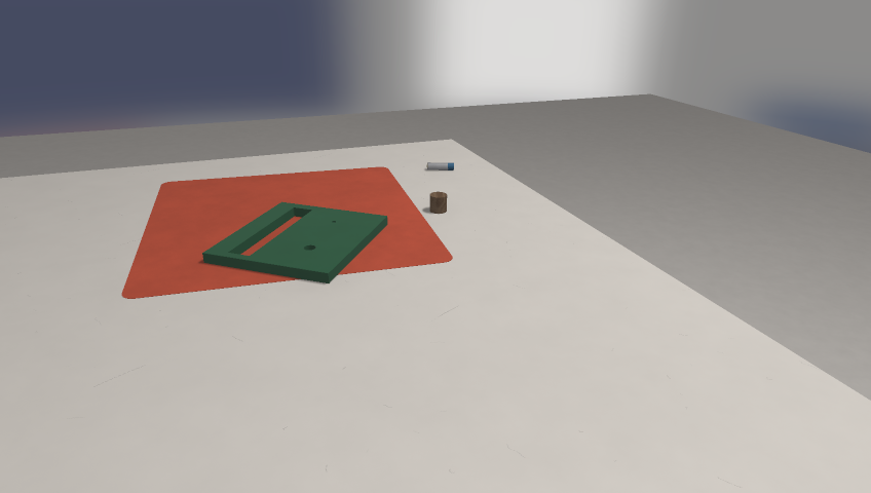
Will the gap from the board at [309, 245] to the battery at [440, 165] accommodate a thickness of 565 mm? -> no
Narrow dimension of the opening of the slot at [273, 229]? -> 31 mm
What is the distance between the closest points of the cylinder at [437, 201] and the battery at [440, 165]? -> 192 mm
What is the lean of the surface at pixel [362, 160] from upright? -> 90 deg
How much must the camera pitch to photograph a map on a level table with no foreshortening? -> 65 deg
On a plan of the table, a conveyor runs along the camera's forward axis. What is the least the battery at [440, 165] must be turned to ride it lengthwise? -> 89 deg
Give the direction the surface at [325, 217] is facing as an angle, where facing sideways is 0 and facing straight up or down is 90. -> 90 deg
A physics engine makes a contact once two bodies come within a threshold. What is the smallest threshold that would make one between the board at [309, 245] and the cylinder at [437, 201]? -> 83 mm
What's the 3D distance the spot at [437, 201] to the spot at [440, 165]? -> 220 mm
